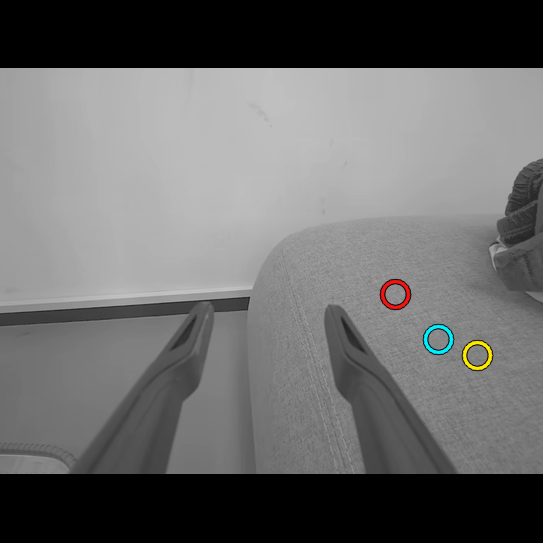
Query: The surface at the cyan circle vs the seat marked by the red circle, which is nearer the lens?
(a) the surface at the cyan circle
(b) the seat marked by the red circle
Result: a
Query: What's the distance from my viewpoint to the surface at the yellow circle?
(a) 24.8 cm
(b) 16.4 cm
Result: b
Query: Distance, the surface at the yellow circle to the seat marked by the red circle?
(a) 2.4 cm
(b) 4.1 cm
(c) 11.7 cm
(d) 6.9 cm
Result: d
